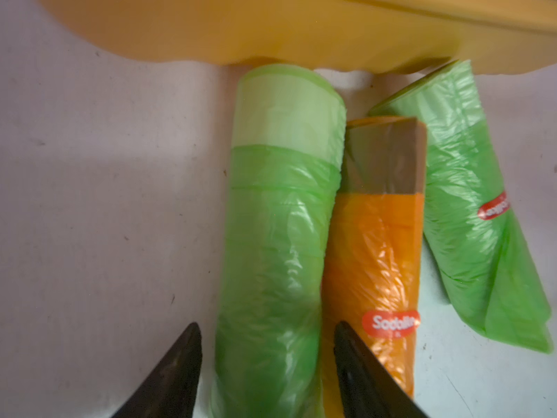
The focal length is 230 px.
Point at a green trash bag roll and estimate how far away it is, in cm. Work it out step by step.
Position in the image: (474, 235)
Opposite edges: (417, 81), (502, 341)
Size in pixels = √((502 − 417)² + (341 − 81)²) = 274 px
True size ≈ 14.3 cm
Depth = focal length × true size / size in pixels = 230 × 14.3 / 274 = 12.0 cm
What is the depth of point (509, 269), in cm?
12.3
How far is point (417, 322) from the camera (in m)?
0.102
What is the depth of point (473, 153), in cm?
11.6
